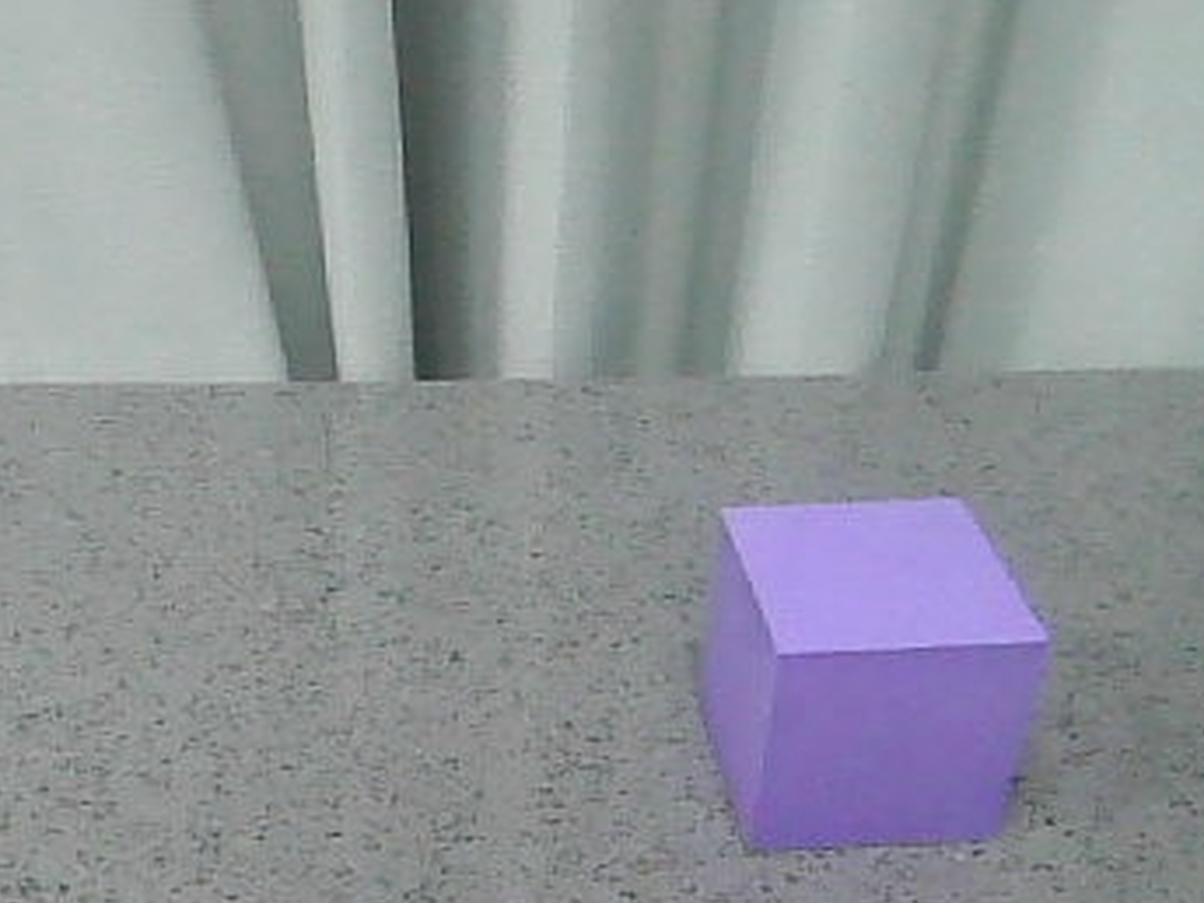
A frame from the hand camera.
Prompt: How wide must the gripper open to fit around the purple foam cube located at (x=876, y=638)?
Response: 8.5 centimetres

